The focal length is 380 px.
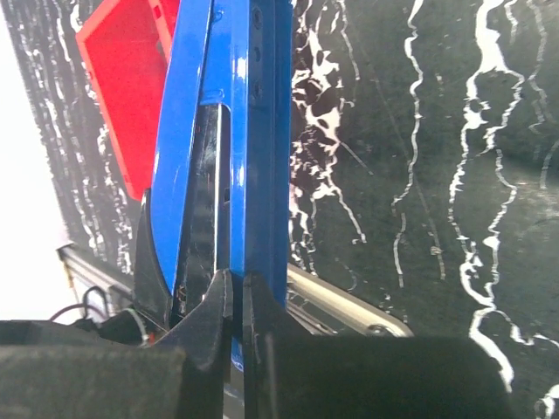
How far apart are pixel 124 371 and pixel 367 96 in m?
0.24

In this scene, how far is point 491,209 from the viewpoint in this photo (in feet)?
0.71

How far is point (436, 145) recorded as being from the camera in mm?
225

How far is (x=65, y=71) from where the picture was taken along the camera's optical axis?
500 mm

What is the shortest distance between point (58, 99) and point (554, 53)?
58.9 centimetres

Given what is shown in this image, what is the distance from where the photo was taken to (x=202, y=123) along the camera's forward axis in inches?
5.56

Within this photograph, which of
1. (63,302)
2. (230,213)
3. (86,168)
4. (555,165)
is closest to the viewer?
(230,213)

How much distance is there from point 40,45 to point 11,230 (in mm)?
365

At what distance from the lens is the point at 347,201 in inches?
10.85

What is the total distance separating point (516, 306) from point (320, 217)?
0.14 metres

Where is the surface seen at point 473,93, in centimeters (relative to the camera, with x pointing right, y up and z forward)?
(10.0, 6.0, 20.5)

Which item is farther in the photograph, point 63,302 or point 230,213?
point 63,302

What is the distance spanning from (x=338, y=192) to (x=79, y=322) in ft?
1.48

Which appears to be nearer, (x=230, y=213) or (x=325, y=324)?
(x=230, y=213)

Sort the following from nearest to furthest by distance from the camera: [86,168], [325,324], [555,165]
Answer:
[555,165] < [325,324] < [86,168]

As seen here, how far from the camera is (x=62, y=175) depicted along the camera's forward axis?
0.63 meters

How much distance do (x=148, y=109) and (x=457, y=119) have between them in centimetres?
24.8

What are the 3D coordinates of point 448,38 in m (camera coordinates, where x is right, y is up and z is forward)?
(0.087, 0.089, 0.205)

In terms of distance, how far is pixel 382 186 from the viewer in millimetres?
255

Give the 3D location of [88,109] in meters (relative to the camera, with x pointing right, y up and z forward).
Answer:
(-0.258, 0.135, 0.490)

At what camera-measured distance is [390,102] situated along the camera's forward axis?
0.767ft

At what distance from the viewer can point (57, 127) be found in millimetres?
583

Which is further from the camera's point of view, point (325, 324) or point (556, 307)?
point (325, 324)
